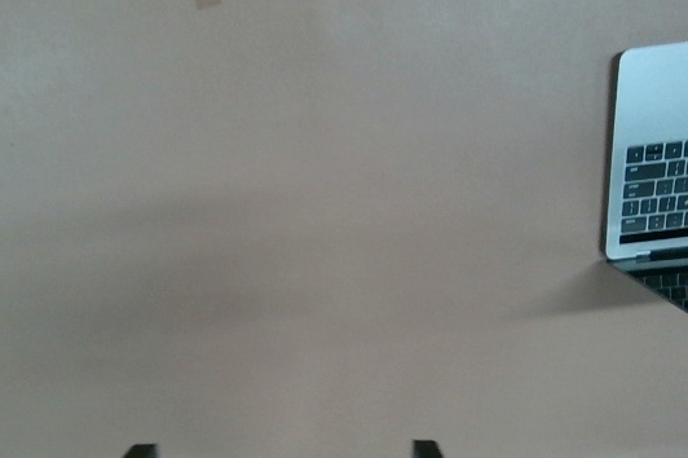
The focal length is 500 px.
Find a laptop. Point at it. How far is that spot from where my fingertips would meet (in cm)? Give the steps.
Where the fingertips would meet: pixel (286, 457), depth ≈ 16.4 cm
Laptop: pixel (666, 236), depth ≈ 52.7 cm
Ahead = object depth - fingertip depth = 52.7 - 16.4 = 36.3 cm
Right of the fingertips ≈ 38.0 cm
Down from the fingertips ≈ -9.6 cm
Distance = sqrt(ahead^2 + right^2 + down^2) = sqrt(36.3^2 + 38.0^2 + (-9.6)^2) = 53.4 cm
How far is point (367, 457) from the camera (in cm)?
63.5
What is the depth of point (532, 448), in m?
0.627
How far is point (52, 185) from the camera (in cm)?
52.1
